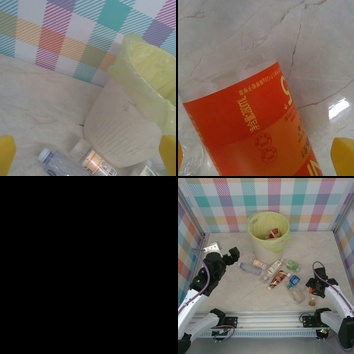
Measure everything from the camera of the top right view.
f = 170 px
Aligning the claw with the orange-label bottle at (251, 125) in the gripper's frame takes 0.2 cm to the left and 2.1 cm up.
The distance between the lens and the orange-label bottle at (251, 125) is 7.7 cm.
